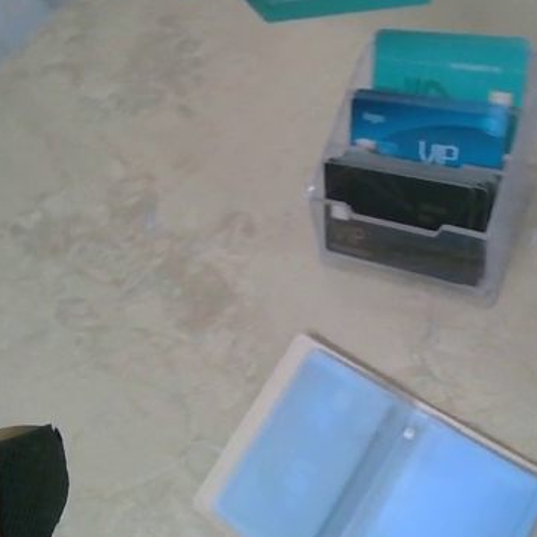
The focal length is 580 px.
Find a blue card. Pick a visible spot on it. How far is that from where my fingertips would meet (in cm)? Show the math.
Where the fingertips would meet: at (345, 455), depth ≈ 9.4 cm
Blue card: at (431, 130), depth ≈ 30.7 cm
Forward = object depth − fingertip depth = 30.7 − 9.4 = 21.3 cm
Right of the fingertips ≈ 4.7 cm
Down from the fingertips ≈ -9.4 cm
Total distance = √(forward² + right² + down²) = √(21.3² + 4.7² + (-9.4)²) = 23.8 cm
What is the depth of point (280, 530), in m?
0.279
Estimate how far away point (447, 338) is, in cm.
30.5
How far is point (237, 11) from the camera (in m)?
0.508
